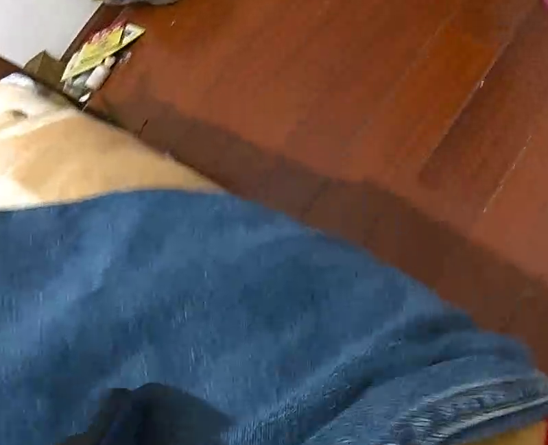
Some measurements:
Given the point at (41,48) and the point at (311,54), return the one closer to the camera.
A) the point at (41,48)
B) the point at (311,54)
B
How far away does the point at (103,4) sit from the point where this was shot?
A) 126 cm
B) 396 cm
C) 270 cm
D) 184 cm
A
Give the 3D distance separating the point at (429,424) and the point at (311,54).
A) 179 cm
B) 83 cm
B
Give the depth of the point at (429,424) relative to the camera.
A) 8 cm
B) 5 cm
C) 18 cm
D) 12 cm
A
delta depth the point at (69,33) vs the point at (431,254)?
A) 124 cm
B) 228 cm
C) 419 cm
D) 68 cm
D
